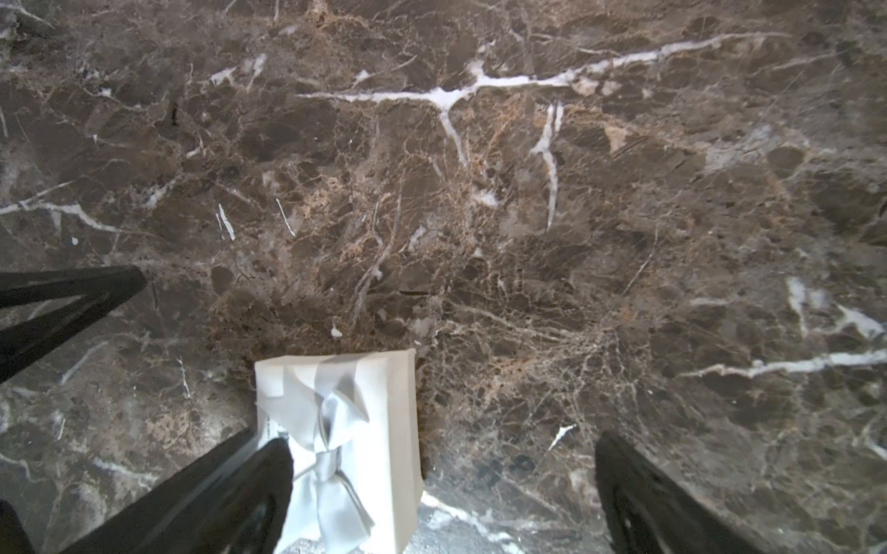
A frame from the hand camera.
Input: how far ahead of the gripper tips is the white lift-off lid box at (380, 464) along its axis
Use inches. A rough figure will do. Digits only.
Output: 1
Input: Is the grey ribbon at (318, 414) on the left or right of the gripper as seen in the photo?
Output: left
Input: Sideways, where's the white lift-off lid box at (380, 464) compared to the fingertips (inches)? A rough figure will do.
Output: left: 1
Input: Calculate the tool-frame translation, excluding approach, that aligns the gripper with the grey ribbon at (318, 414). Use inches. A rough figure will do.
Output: left: 2; down: 1
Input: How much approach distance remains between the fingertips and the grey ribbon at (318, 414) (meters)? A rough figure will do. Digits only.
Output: 0.04
